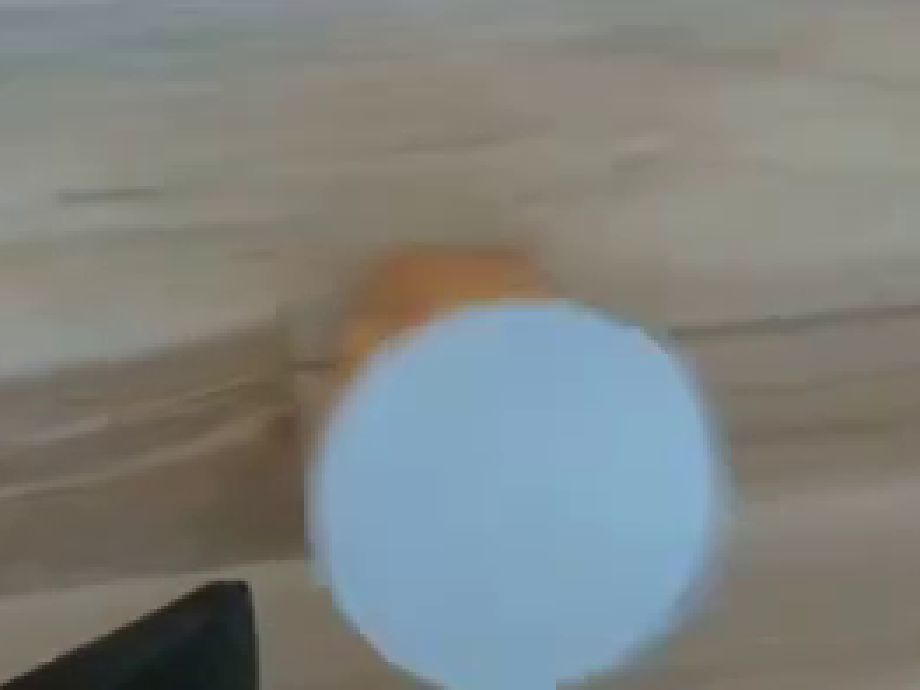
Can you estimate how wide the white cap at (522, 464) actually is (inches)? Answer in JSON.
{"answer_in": 1.8}
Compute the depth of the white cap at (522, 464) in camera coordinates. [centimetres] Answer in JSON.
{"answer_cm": 12.4}
